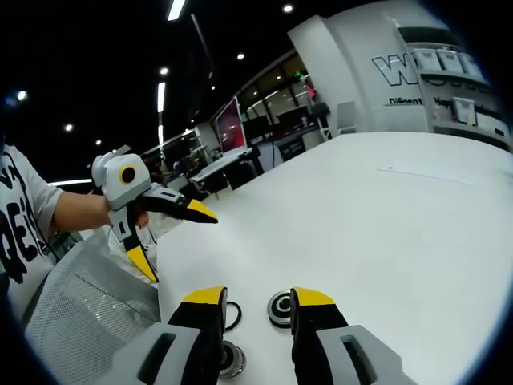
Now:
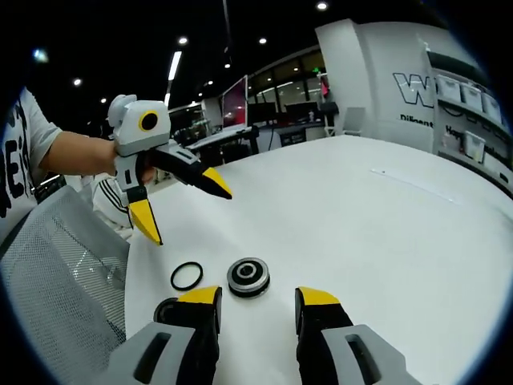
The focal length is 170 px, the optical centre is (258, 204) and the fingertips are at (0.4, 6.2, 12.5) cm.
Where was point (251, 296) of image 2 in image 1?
[289, 327]
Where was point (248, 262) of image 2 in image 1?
[284, 295]
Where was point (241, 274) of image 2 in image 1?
[281, 308]
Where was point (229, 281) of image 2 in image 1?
[269, 314]
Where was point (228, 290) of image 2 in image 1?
[269, 322]
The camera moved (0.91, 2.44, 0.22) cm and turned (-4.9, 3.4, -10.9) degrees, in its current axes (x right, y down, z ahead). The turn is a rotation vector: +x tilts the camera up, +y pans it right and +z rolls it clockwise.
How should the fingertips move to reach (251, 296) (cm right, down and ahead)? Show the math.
In image 1: (289, 327)
Lens distortion: too large to triangulate
Depth by eye ≈ 14.5 cm
Right of the camera ≈ -0.7 cm
Down from the camera ≈ 8.8 cm
Offset = (right, down, depth) − fingertips = (-0.7, 8.8, 14.5) − (0.4, 6.2, 12.5) = (-1.1, 2.6, 2.0) cm
Between the fingers? no
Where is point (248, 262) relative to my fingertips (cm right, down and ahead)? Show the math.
In image 1: (284, 295)
Lens distortion: too large to triangulate
Depth by eye ≈ 16.6 cm
Right of the camera ≈ -1.0 cm
Down from the camera ≈ 6.0 cm
Offset = (right, down, depth) − fingertips = (-1.0, 6.0, 16.6) − (0.4, 6.2, 12.5) = (-1.4, -0.2, 4.1) cm
Between the fingers? no
